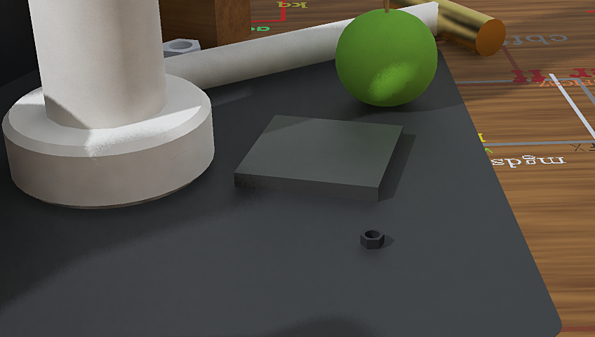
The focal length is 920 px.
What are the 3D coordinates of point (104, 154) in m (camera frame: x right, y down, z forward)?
(-0.093, -0.007, 0.444)

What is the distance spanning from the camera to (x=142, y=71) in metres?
0.461

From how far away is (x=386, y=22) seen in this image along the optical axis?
537 mm

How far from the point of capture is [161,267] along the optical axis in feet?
1.351

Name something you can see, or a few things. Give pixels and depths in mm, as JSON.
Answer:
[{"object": "nut", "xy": [372, 239], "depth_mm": 419}]

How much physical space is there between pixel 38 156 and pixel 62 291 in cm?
8.3

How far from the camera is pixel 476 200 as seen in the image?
1.506ft

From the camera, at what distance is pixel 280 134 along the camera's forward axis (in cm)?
51.5

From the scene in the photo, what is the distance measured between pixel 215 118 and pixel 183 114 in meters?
0.082

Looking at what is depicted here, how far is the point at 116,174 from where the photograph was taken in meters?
0.449

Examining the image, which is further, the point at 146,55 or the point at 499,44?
the point at 499,44

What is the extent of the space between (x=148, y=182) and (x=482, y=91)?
0.235 metres

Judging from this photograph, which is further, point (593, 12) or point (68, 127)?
point (593, 12)

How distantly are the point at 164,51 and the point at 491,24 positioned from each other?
0.732 ft

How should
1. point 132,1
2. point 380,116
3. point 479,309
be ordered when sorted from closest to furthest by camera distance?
1. point 479,309
2. point 132,1
3. point 380,116

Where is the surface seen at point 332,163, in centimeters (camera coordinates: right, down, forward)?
(1.8, -0.2, 48.1)

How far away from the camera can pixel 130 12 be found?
0.444 m

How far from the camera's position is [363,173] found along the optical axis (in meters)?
0.471
